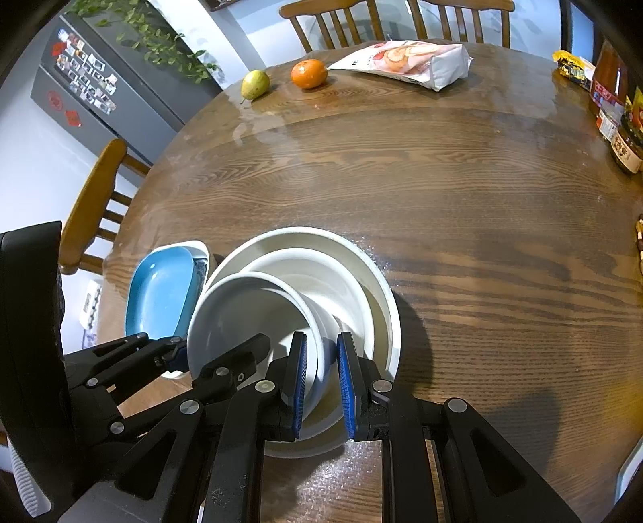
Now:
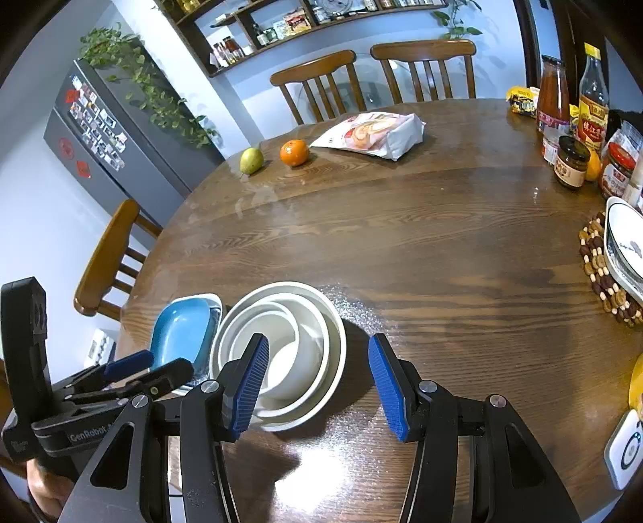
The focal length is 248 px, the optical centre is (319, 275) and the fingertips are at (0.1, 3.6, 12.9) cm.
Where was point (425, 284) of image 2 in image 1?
[488, 246]
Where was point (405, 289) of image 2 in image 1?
[461, 249]
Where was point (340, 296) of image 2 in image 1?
[374, 250]
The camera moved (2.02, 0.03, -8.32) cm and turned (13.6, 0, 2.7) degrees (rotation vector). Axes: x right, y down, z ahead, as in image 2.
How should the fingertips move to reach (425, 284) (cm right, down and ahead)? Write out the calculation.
In image 1: (488, 246)
Lens distortion: too large to triangulate
Depth ≈ 24.9 cm
Right of the camera ≈ 11.4 cm
Down from the camera ≈ 1.0 cm
Offset = (right, down, depth) - fingertips = (11.4, 1.0, 24.9) - (0.1, 3.6, 12.9) = (11.3, -2.6, 12.0) cm
Between the fingers? no
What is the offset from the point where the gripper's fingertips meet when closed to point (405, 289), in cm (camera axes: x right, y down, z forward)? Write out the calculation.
In image 1: (461, 249)
Lens distortion: too large to triangulate
Depth ≈ 25.6 cm
Right of the camera ≈ 9.2 cm
Down from the camera ≈ 1.5 cm
Offset = (right, down, depth) - fingertips = (9.2, 1.5, 25.6) - (0.1, 3.6, 12.9) = (9.1, -2.1, 12.7) cm
Between the fingers? no
